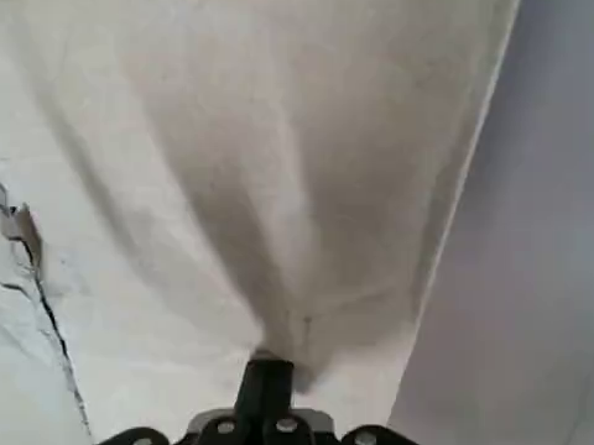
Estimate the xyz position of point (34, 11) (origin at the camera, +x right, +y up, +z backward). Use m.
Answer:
(-0.102, 0.082, -0.184)

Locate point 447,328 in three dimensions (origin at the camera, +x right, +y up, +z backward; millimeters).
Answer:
(134, -95, -429)

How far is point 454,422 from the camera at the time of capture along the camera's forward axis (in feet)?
1.732

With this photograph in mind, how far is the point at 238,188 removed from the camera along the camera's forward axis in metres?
0.224

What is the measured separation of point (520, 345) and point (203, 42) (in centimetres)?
39.7

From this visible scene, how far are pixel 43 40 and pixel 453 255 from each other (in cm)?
30.6

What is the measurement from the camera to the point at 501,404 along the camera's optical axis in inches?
19.84

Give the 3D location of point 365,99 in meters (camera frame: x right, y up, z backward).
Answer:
(0.030, 0.054, -0.208)

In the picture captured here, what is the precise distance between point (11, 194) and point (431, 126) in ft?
0.668

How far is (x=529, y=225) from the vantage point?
35.4 centimetres

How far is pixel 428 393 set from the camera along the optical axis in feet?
1.621

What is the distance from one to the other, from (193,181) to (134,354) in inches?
4.85

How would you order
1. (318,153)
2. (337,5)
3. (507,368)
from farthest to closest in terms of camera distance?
(507,368) > (318,153) > (337,5)

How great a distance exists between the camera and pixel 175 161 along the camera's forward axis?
214 mm

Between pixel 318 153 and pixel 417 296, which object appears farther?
pixel 417 296

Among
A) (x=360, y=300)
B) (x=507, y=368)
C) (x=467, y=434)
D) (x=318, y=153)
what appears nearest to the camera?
(x=318, y=153)

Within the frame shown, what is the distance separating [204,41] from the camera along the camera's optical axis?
0.629 feet

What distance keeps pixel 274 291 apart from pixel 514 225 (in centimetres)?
20.4

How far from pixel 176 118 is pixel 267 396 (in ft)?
0.416

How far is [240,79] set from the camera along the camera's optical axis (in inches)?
7.85

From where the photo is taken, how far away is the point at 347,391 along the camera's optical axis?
28.9 cm

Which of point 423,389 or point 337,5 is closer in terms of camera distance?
point 337,5

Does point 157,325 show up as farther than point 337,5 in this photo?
Yes
